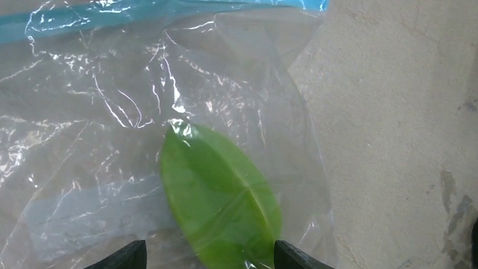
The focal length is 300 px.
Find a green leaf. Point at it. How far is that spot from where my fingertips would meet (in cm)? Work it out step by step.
Where the fingertips would meet: at (209, 243), depth ≈ 14.6 cm
Green leaf: at (221, 201), depth ≈ 15.4 cm
Ahead = object depth - fingertip depth = 15.4 - 14.6 = 0.8 cm
Right of the fingertips ≈ 0.6 cm
Down from the fingertips ≈ -2.0 cm
Distance = sqrt(ahead^2 + right^2 + down^2) = sqrt(0.8^2 + 0.6^2 + (-2.0)^2) = 2.2 cm
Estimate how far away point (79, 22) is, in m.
0.179
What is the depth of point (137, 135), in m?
0.188
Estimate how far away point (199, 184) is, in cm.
15.5
